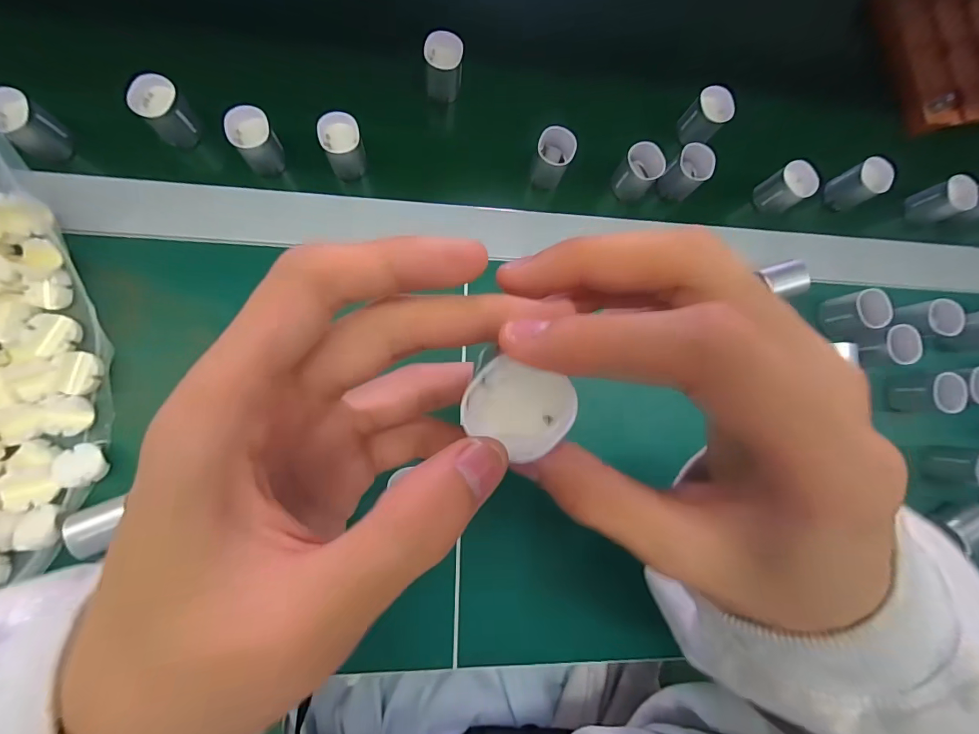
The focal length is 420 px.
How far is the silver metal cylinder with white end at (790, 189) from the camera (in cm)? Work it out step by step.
Edge pixels: (756, 208), (815, 169)
Actual size ≈ 5.9 cm
Apparent size = √((815 − 756)² + (208 − 169)²) = 71 px
Distance from the camera = focal length × actual size ÷ apparent size = 420 × 5.9 ÷ 71 = 34.9 cm
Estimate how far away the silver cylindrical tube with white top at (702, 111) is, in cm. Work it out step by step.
Edge pixels: (679, 141), (730, 91)
Actual size ≈ 5.9 cm
Apparent size = √((730 − 679)² + (141 − 91)²) = 71 px
Distance from the camera = focal length × actual size ÷ apparent size = 420 × 5.9 ÷ 71 = 34.9 cm
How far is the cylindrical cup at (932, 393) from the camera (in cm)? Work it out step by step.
Edge pixels: (886, 392), (969, 392)
Actual size ≈ 6.7 cm
Apparent size = 969 − 886 = 83 px
Distance from the camera = focal length × actual size ÷ apparent size = 420 × 6.7 ÷ 83 = 33.9 cm
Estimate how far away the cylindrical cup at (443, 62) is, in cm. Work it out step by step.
Edge pixels: (446, 30), (439, 101)
Actual size ≈ 5.5 cm
Apparent size = √((446 − 439)² + (101 − 30)²) = 71 px
Distance from the camera = focal length × actual size ÷ apparent size = 420 × 5.5 ÷ 71 = 32.5 cm
